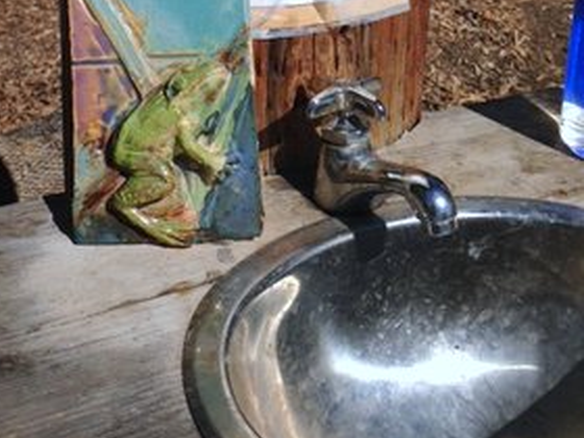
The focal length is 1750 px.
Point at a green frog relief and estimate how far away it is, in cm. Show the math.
Position in the image: (176, 149)
Endpoints: (138, 230), (217, 59)
Apparent size = sqrt((217 - 138)**2 + (230 - 59)**2) = 188 px
Actual size ~ 13.6 cm
Distance from the camera = focal length * actual size / apparent size = 1750 * 13.6 / 188 = 126.6 cm
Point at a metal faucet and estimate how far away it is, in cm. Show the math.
Position in the image: (361, 163)
Endpoints: (311, 99), (441, 236)
Apparent size = sqrt((441 - 311)**2 + (236 - 99)**2) = 189 px
Actual size ~ 14.0 cm
Distance from the camera = focal length * actual size / apparent size = 1750 * 14.0 / 189 = 129.6 cm
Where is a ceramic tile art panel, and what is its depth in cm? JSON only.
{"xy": [161, 63], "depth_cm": 125.8}
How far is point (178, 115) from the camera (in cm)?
125.6
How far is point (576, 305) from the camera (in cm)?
134.7
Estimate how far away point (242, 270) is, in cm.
124.8
